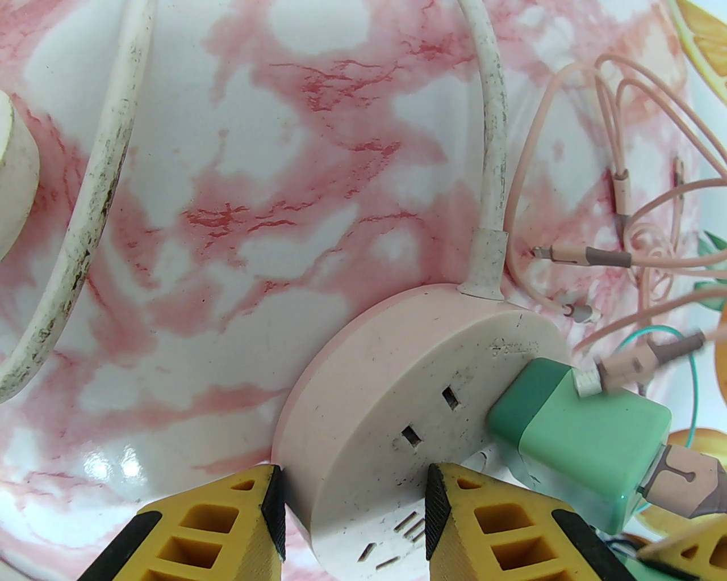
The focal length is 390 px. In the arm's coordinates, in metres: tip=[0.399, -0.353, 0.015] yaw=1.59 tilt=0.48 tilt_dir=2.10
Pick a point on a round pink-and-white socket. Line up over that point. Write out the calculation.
Round pink-and-white socket: at (398, 391)
Spot straight below the gripper: (332, 468)
Error right in the picture ~ 0.008 m
Error up in the picture ~ 0.029 m
Picture right, in the arm's axes = (cos(yaw), sin(yaw)) = (cos(1.59), sin(1.59)) = (-0.019, 1.000)
Picture up, in the arm's axes = (-sin(yaw), cos(yaw)) = (-1.000, -0.019)
Move = error right * picture right + error up * picture up = 0.008 * (-0.019, 1.000) + 0.029 * (-1.000, -0.019) = (-0.029, 0.007) m
New position = tip + move = (0.399, -0.353) + (-0.029, 0.007) = (0.370, -0.346) m
Distance to move = sqrt((-0.029)**2 + 0.007**2) = 0.030 m
Lined up before moving (within 0.02 m)? 0.030 >= 0.02, so no
